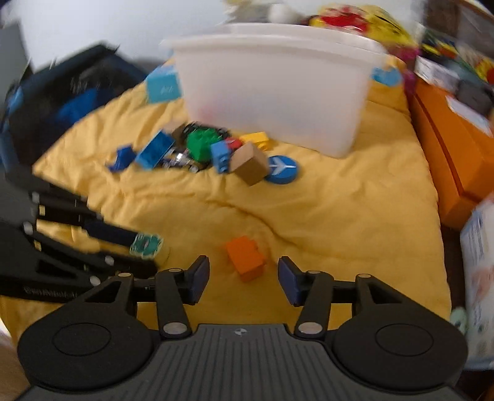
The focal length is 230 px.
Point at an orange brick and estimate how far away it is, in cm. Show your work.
Pixel: (245, 258)
Edge pixels: (236, 238), (257, 277)
Apparent size = sqrt((257 - 236)**2 + (277 - 238)**2) = 44 px
Real size ~ 3.4 cm
Distance = focal length * real size / apparent size = 230 * 3.4 / 44 = 17.8 cm
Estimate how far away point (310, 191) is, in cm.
21.9
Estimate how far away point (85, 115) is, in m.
0.537
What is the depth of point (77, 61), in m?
0.419
